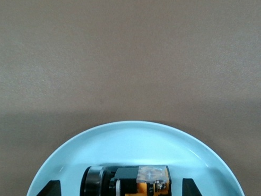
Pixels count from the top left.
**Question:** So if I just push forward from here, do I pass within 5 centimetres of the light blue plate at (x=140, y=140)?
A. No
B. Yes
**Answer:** B.

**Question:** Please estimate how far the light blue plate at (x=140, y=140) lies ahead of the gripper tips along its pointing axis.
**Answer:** 0.4 inches

